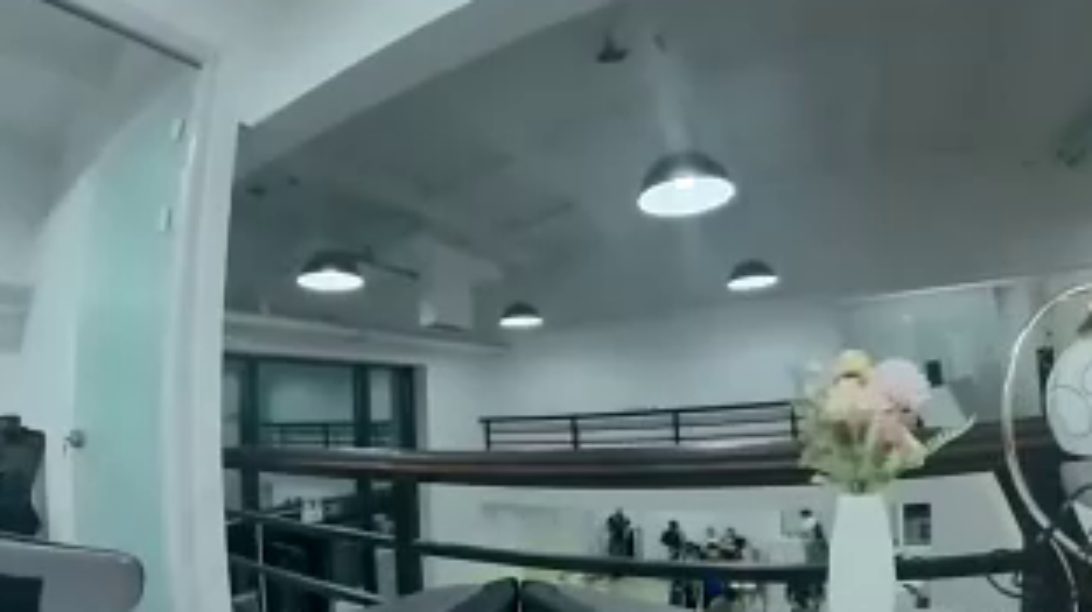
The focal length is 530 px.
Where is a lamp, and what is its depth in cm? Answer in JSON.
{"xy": [684, 183], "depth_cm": 251.6}
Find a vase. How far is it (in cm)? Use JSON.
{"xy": [862, 564], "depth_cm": 47.3}
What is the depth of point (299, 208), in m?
4.796
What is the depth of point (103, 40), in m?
1.351
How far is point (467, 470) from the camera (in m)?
1.177
